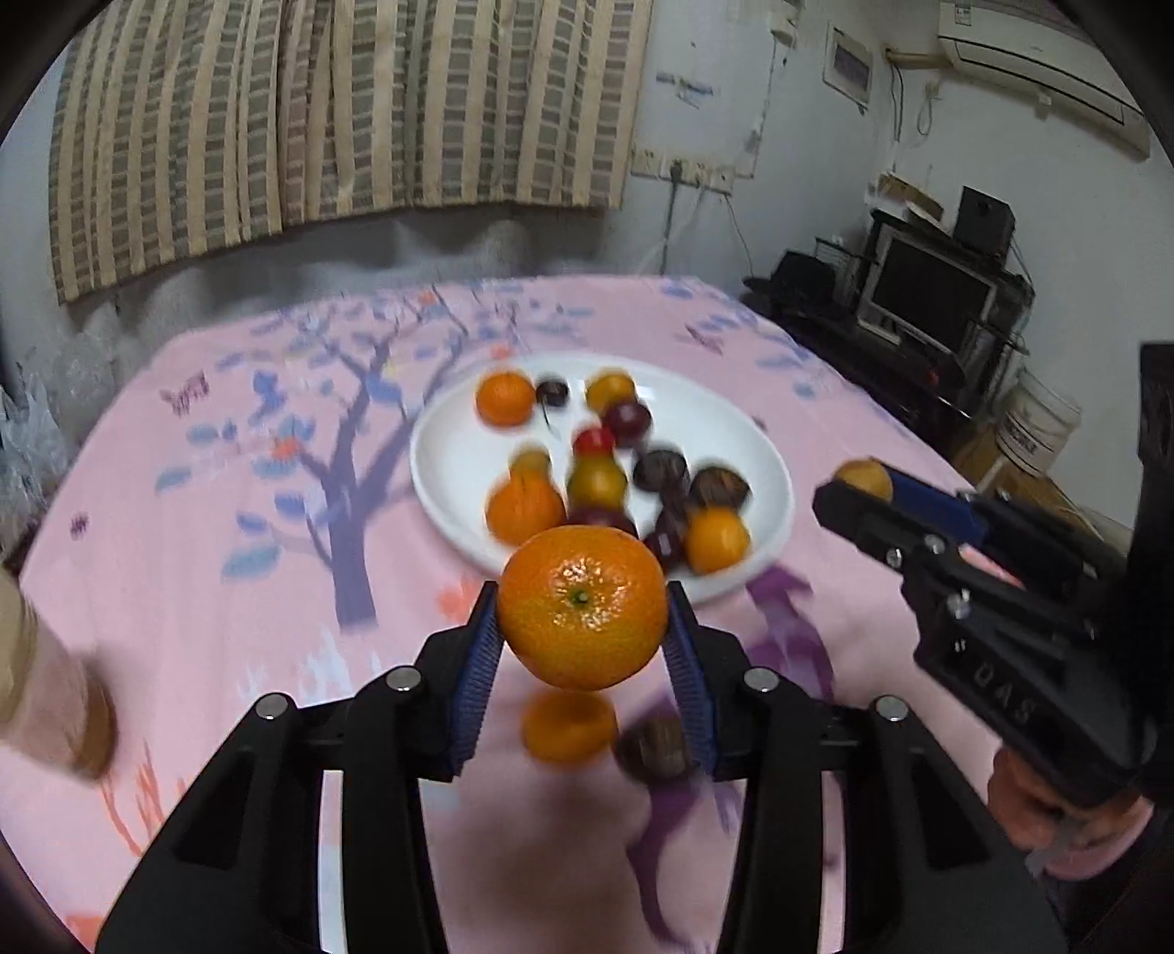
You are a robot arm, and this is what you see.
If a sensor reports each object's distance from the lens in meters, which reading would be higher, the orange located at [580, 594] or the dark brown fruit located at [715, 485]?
the dark brown fruit
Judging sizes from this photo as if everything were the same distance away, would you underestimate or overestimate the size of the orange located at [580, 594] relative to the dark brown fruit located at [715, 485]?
overestimate
